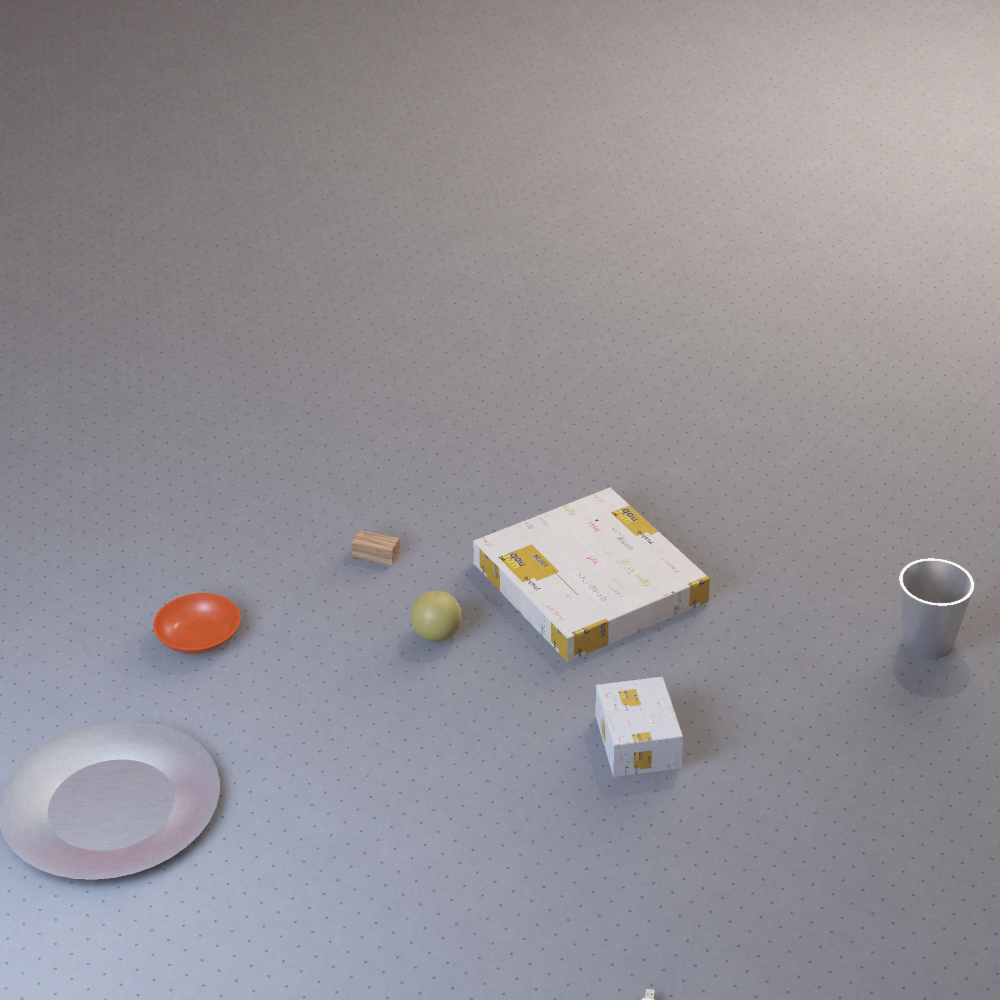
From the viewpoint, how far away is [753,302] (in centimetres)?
286.9

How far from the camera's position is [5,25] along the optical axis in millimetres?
3665

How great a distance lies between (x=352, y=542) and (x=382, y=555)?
40mm

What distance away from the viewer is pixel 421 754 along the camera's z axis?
2.16 metres

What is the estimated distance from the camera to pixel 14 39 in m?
3.62

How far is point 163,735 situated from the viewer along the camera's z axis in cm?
217.2

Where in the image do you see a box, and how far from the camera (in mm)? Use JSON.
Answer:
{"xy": [590, 573], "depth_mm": 2340}

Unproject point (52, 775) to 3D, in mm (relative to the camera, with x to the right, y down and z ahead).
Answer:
(-473, 291, 2135)

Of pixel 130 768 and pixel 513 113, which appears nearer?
pixel 130 768

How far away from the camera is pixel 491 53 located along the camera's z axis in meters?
3.53

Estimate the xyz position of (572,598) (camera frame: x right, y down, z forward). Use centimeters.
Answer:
(8.3, 11.2, 230.5)

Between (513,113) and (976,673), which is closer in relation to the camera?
(976,673)

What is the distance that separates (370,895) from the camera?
2.01 m

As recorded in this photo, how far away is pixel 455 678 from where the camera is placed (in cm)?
225.6

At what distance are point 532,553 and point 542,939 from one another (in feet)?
1.81

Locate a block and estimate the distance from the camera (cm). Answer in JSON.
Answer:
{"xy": [375, 547], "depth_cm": 240.6}

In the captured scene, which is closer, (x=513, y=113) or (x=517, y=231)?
(x=517, y=231)

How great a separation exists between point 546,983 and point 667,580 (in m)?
0.57

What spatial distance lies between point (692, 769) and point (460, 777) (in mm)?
245
